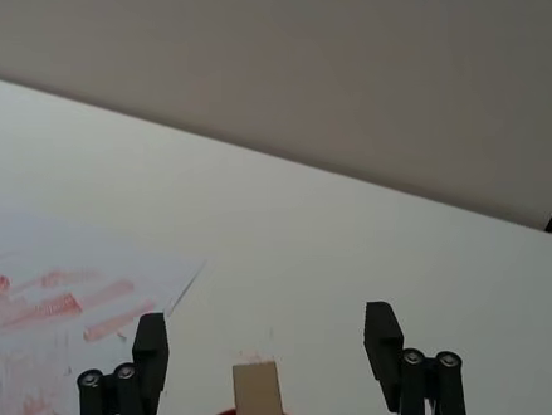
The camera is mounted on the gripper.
the point at (103, 411)/the point at (410, 189) farther from lens: The point at (410, 189)
the point at (140, 306)/the point at (291, 203) farther from lens: The point at (291, 203)
the point at (299, 370)/the point at (11, 230) farther from lens: The point at (11, 230)
the point at (491, 372) distance from viewpoint: 0.27 metres
